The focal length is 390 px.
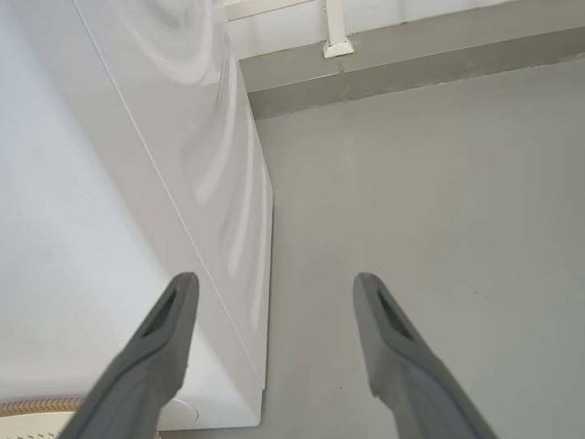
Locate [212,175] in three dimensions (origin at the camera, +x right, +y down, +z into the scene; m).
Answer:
(-0.075, -0.040, 0.356)

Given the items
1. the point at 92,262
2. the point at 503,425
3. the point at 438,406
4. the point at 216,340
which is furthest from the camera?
the point at 503,425

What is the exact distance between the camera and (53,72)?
15.7 cm

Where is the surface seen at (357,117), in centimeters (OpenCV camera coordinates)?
(14.1, -22.4, 87.1)

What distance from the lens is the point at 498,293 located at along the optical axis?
50.5 centimetres

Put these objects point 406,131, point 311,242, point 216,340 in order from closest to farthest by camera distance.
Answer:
point 216,340, point 311,242, point 406,131

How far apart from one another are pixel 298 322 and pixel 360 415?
0.140 meters

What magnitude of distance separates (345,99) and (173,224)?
0.753m

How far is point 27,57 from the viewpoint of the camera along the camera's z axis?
0.148 meters

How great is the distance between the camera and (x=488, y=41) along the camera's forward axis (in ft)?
2.857

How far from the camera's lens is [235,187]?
435 millimetres

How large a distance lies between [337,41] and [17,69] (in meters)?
0.907

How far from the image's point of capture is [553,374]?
42.3 centimetres

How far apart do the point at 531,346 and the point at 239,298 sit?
13.05 inches

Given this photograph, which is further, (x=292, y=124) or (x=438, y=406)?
(x=292, y=124)

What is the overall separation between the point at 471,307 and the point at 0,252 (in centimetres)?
49.4

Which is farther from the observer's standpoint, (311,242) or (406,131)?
(406,131)

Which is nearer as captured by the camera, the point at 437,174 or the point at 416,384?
the point at 416,384

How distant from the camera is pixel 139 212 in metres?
0.216

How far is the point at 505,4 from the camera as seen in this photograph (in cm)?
99.8

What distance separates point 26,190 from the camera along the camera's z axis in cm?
19.2

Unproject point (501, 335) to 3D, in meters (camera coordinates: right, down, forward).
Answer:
(0.240, 0.134, 0.466)

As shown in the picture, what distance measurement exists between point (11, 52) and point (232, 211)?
274mm
